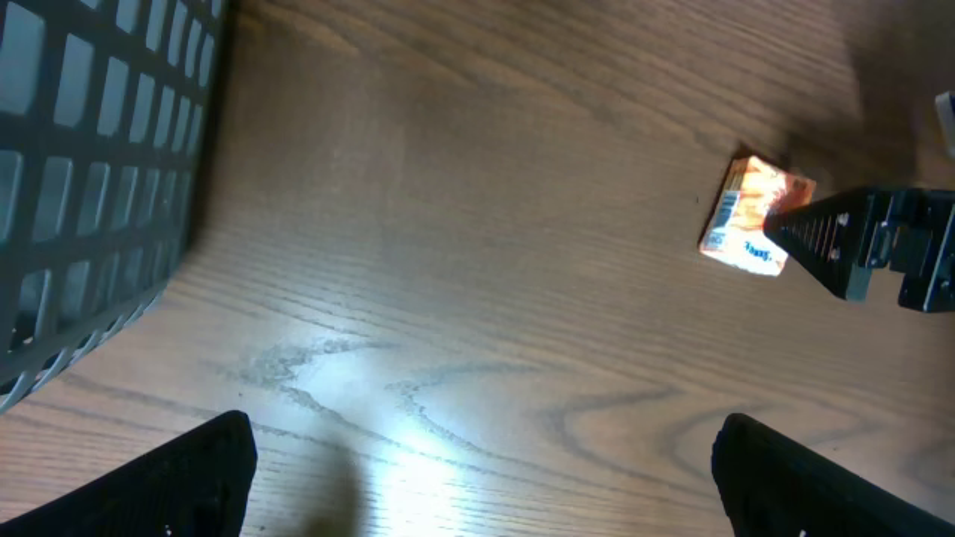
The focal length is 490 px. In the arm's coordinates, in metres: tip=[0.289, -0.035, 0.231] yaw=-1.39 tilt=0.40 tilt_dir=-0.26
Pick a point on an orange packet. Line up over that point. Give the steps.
Orange packet: at (761, 188)
Where the gripper would land: (416, 284)
Error right in the picture ~ 0.238 m
Error up in the picture ~ 0.068 m
Picture right, in the arm's axes = (cos(yaw), sin(yaw)) = (cos(-1.39), sin(-1.39)) = (0.180, -0.984)
Picture up, in the arm's axes = (-sin(yaw), cos(yaw)) = (0.984, 0.180)
Move = error right * picture right + error up * picture up = 0.238 * (0.180, -0.984) + 0.068 * (0.984, 0.180) = (0.110, -0.222) m
Target = tip + move = (0.289, -0.035) + (0.110, -0.222) = (0.399, -0.257) m
Length of the move = sqrt(0.110**2 + (-0.222)**2) = 0.248 m
Lined up already (within 0.02 m)? 0.248 >= 0.02, so no
